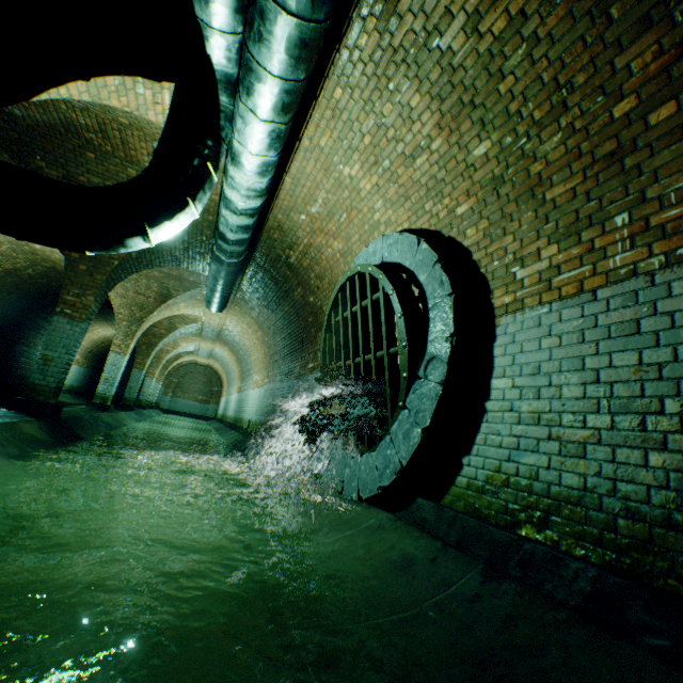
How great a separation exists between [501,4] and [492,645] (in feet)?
13.7

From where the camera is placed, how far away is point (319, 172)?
5.02 meters

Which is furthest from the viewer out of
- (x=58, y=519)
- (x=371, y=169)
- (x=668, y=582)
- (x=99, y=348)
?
(x=99, y=348)

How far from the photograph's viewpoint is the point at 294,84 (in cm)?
297

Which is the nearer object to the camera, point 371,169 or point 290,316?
point 371,169

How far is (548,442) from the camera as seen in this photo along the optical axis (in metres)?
2.31

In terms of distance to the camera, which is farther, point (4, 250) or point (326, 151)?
point (4, 250)

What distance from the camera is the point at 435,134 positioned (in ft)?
11.6

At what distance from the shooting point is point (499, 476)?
2.58 metres

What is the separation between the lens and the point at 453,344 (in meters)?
3.06

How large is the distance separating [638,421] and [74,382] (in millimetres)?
28577

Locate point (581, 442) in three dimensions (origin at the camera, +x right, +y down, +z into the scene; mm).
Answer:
(1489, 627, 2123)

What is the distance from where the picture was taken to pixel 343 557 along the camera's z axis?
9.06 feet

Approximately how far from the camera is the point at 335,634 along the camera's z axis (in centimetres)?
178

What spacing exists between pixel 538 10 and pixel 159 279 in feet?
35.7

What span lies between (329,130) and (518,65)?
2.32 meters

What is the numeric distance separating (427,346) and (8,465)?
4.49 metres

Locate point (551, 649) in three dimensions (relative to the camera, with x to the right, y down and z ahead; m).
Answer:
(0.99, 1.45, 1.61)

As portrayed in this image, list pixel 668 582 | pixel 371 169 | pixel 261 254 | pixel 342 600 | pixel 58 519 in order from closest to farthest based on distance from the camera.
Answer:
pixel 668 582, pixel 342 600, pixel 58 519, pixel 371 169, pixel 261 254

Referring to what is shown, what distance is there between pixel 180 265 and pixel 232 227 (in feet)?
14.3

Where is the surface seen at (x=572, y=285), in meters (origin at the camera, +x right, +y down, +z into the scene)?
(1.65, -0.40, 2.43)

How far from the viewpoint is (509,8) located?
2.57 meters

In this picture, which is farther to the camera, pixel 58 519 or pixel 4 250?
pixel 4 250
